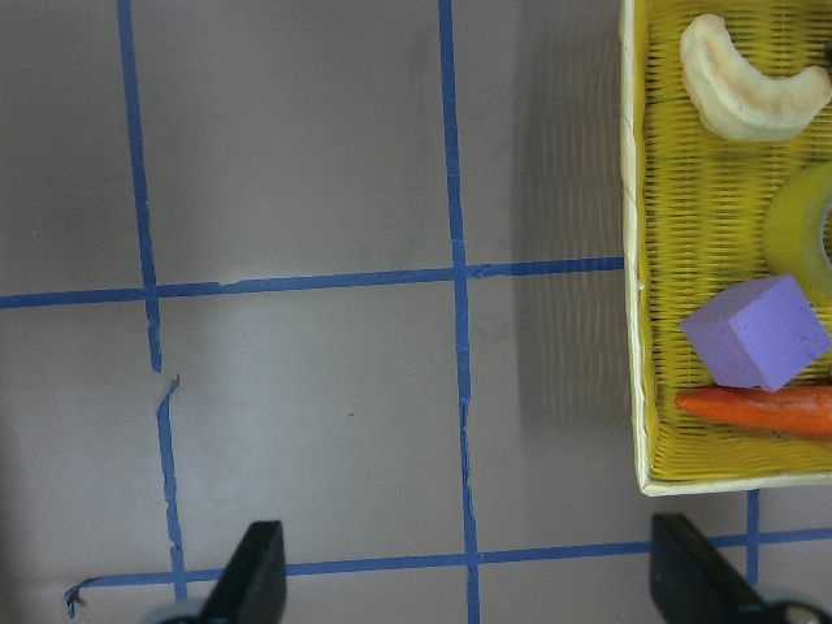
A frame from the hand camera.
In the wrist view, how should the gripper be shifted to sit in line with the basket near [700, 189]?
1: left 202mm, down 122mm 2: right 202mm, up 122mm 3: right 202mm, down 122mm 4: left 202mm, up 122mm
2
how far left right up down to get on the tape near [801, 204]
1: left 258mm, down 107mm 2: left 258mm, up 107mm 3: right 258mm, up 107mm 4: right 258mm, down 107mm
3
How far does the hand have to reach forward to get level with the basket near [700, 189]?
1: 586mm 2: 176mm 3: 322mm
3
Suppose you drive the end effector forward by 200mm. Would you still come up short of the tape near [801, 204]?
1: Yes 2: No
1
